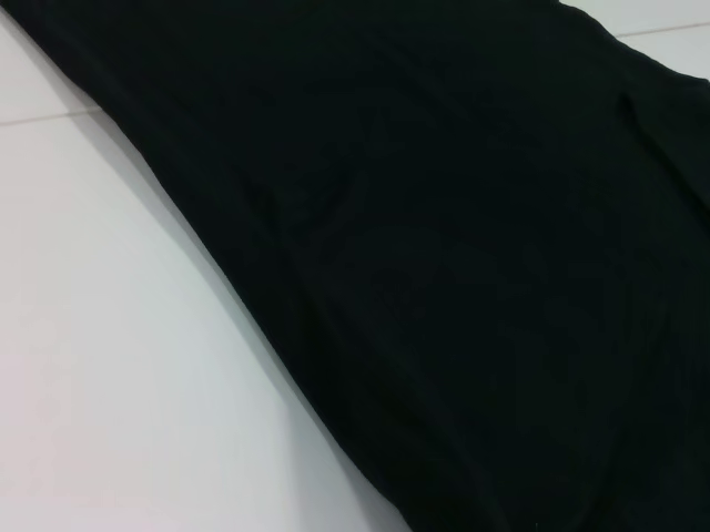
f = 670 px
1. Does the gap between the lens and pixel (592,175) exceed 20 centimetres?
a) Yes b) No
a
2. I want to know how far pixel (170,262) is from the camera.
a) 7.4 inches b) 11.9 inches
b
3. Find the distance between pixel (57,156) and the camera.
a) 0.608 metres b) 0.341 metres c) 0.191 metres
b
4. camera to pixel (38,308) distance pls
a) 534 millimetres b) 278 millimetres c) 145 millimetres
b
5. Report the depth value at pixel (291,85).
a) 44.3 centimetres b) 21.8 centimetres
a
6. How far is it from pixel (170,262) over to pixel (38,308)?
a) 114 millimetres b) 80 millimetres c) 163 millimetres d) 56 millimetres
d
